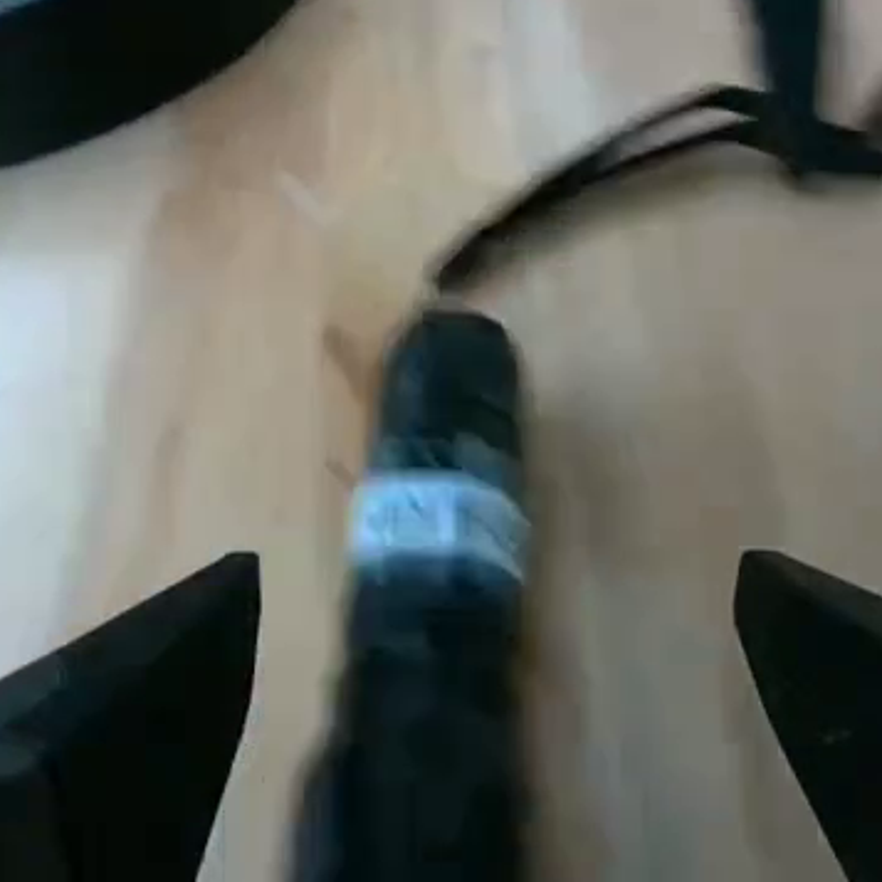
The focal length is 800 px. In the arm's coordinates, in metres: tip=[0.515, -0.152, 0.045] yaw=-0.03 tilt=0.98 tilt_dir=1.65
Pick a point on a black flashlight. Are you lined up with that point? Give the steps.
Black flashlight: at (441, 527)
Where the gripper would land if lowered vertically: (509, 614)
Error right in the image ~ -0.009 m
Error up in the image ~ 0.013 m
Image right, in the arm's axes = (cos(yaw), sin(yaw)) = (cos(-0.03), sin(-0.03)) = (1.000, -0.030)
Image up, in the arm's axes = (-sin(yaw), cos(yaw)) = (0.030, 1.000)
Move = error right * image right + error up * image up = -0.009 * (1.000, -0.030) + 0.013 * (0.030, 1.000) = (-0.009, 0.013) m
New position = tip + move = (0.515, -0.152) + (-0.009, 0.013) = (0.506, -0.139) m
Distance to move = sqrt((-0.009)**2 + 0.013**2) = 0.016 m
Lined up (within 0.02 m)? 0.016 < 0.02, so yes
